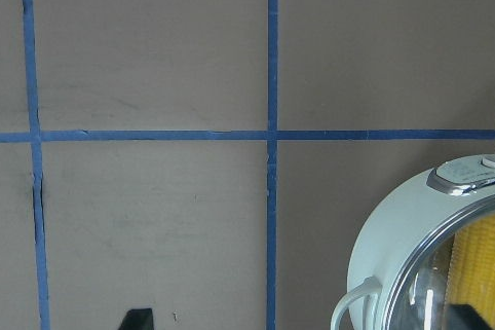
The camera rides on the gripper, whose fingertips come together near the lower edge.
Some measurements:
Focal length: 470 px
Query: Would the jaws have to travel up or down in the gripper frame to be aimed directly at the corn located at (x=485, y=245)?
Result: down
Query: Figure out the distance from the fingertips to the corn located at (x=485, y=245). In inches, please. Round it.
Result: 12 inches
